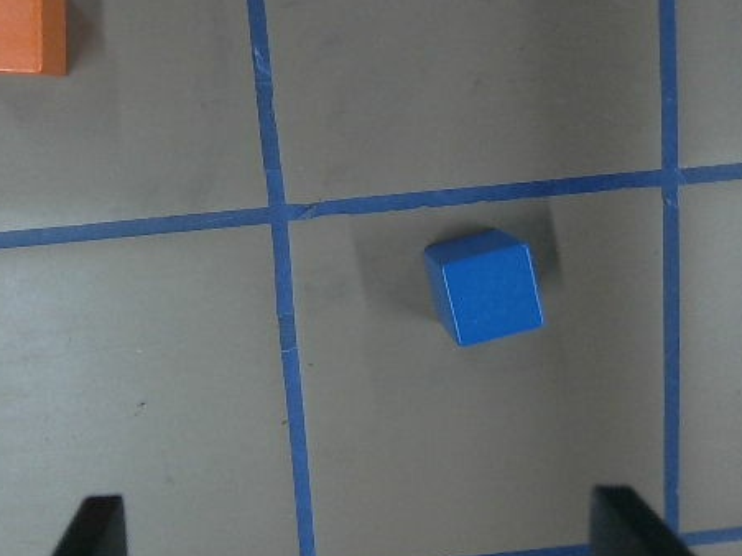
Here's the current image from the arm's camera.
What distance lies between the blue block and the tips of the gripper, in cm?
27.0 cm
